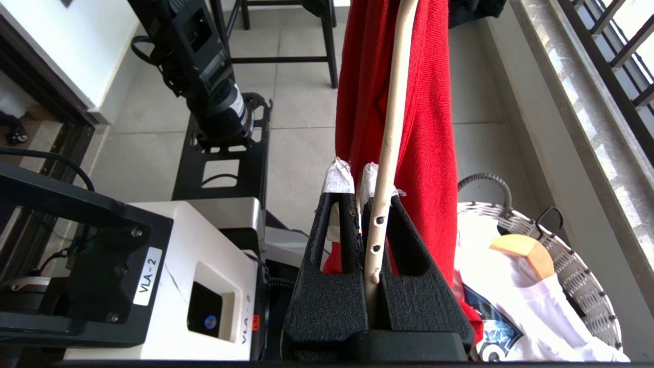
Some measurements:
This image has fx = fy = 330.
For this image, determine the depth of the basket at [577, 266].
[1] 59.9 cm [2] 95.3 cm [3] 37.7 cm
1
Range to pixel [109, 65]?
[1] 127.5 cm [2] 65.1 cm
1
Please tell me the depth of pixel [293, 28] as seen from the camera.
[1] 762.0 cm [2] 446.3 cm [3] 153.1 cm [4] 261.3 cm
3
